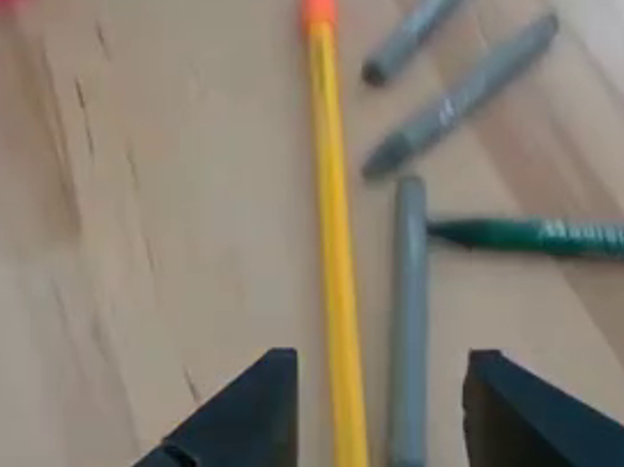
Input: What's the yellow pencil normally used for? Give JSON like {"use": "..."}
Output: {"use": "writing or drawing"}
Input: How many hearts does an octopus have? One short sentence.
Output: An octopus has three hearts.
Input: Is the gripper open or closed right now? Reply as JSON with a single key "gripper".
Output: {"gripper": "open"}
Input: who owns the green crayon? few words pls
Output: Can't tell from the photo.
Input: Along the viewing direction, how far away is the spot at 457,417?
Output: 17 centimeters or so.
